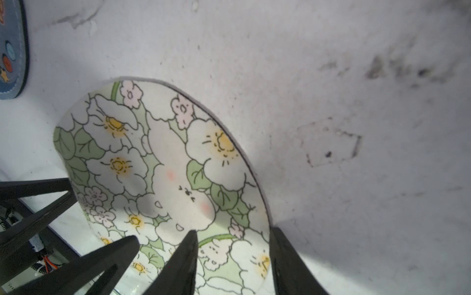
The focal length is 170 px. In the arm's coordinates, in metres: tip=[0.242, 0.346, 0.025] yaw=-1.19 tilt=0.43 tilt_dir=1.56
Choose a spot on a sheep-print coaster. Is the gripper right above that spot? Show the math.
Sheep-print coaster: at (162, 179)
Going straight down, the gripper lands at: (237, 232)
Gap right in the image: about -0.053 m
Gap up in the image: about 0.023 m
Image right, in the arm's axes = (cos(yaw), sin(yaw)) = (cos(-1.19), sin(-1.19)) = (0.372, -0.928)
Image up, in the arm's axes = (-sin(yaw), cos(yaw)) = (0.928, 0.372)
Move = gap right * image right + gap up * image up = -0.053 * (0.372, -0.928) + 0.023 * (0.928, 0.372) = (0.002, 0.058) m
Target = tip + move = (0.242, 0.346) + (0.002, 0.058) = (0.244, 0.404) m
Distance to move = sqrt(0.002^2 + 0.058^2) = 0.058 m
Lined up (within 0.02 m)? 0.058 >= 0.02, so no
